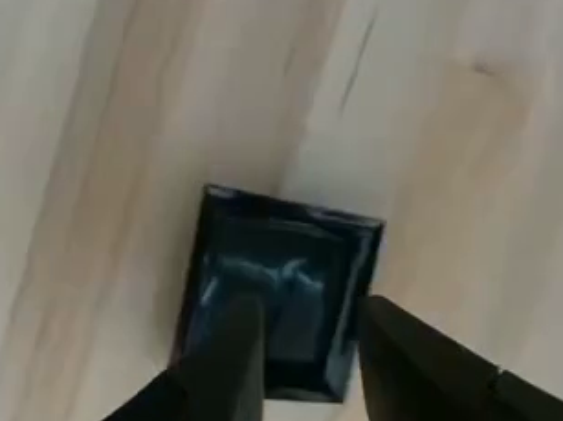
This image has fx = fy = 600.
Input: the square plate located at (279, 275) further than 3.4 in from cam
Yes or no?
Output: yes
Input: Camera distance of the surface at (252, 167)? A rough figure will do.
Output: The camera is separated from the surface at (252, 167) by 19 cm.
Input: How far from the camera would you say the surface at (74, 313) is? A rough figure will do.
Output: In camera coordinates, the surface at (74, 313) has a depth of 17 cm.
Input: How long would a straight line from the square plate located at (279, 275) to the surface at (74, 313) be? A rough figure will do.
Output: The real-world distance between the square plate located at (279, 275) and the surface at (74, 313) is approximately 6 cm.
